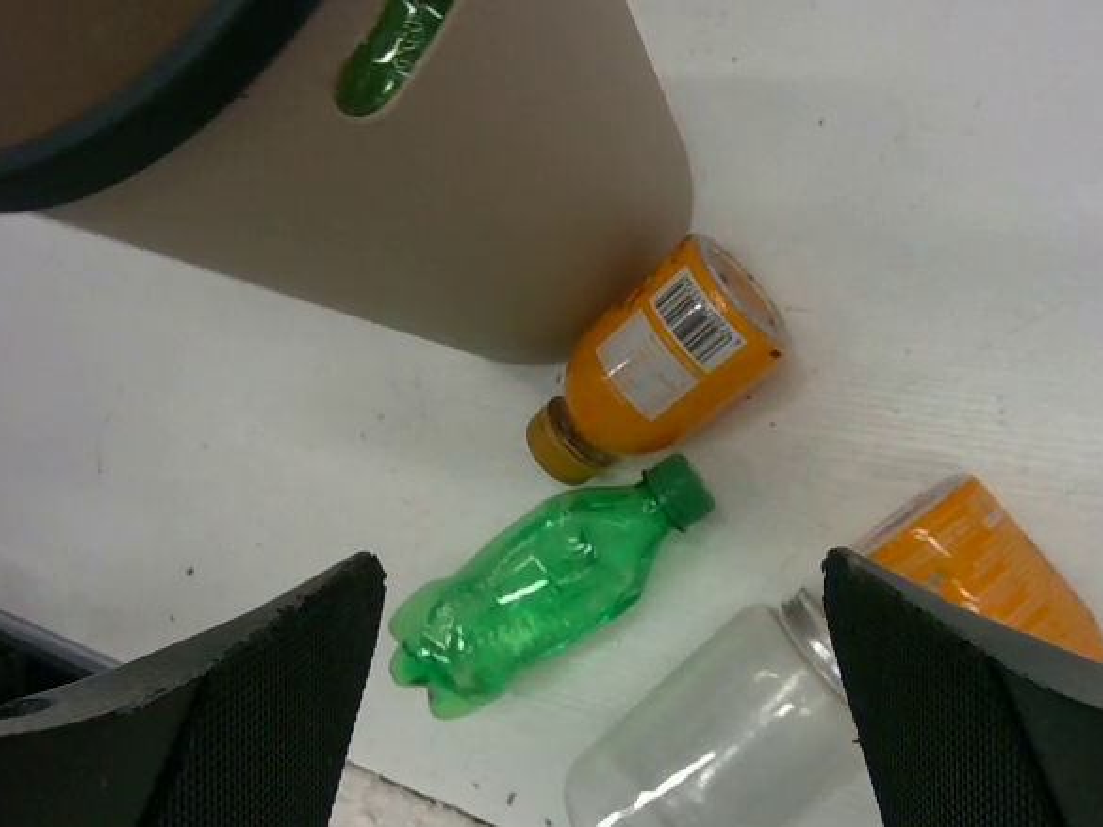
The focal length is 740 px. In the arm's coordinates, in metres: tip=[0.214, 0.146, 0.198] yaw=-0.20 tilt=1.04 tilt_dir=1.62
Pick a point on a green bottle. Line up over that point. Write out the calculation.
Green bottle: at (568, 566)
Going straight down, the gripper lands at: (781, 551)
Offset right in the picture ≈ -0.083 m
Offset up in the picture ≈ -0.006 m
Picture right, in the arm's axes = (cos(yaw), sin(yaw)) = (cos(-0.20), sin(-0.20)) = (0.980, -0.199)
Picture up, in the arm's axes = (-sin(yaw), cos(yaw)) = (0.199, 0.980)
Move = offset right · picture right + offset up · picture up = -0.083 · (0.980, -0.199) + (-0.006) · (0.199, 0.980) = (-0.083, 0.011) m
New position = tip + move = (0.214, 0.146) + (-0.083, 0.011) = (0.131, 0.157) m
Length of the move = √((-0.083)² + 0.011²) = 0.084 m
Lined up before the move (within 0.02 m)? 0.084 ≥ 0.02, so no
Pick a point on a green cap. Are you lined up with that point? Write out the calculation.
Green cap: at (674, 479)
Going straight down, the gripper lands at: (781, 551)
Offset right in the picture ≈ -0.037 m
Offset up in the picture ≈ 0.030 m
Picture right, in the arm's axes = (cos(yaw), sin(yaw)) = (cos(-0.20), sin(-0.20)) = (0.980, -0.199)
Picture up, in the arm's axes = (-sin(yaw), cos(yaw)) = (0.199, 0.980)
Move = offset right · picture right + offset up · picture up = -0.037 · (0.980, -0.199) + 0.030 · (0.199, 0.980) = (-0.030, 0.037) m
New position = tip + move = (0.214, 0.146) + (-0.030, 0.037) = (0.184, 0.183) m
Length of the move = √((-0.030)² + 0.037²) = 0.048 m
Lined up (within 0.02 m)? 0.048 ≥ 0.02, so no
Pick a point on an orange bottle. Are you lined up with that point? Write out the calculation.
Orange bottle: at (668, 356)
Going straight down, the gripper lands at: (781, 551)
Offset right in the picture ≈ -0.029 m
Offset up in the picture ≈ 0.075 m
Picture right, in the arm's axes = (cos(yaw), sin(yaw)) = (cos(-0.20), sin(-0.20)) = (0.980, -0.199)
Picture up, in the arm's axes = (-sin(yaw), cos(yaw)) = (0.199, 0.980)
Move = offset right · picture right + offset up · picture up = -0.029 · (0.980, -0.199) + 0.075 · (0.199, 0.980) = (-0.013, 0.079) m
New position = tip + move = (0.214, 0.146) + (-0.013, 0.079) = (0.201, 0.225) m
Length of the move = √((-0.013)² + 0.079²) = 0.080 m
Lined up (within 0.02 m)? 0.080 ≥ 0.02, so no
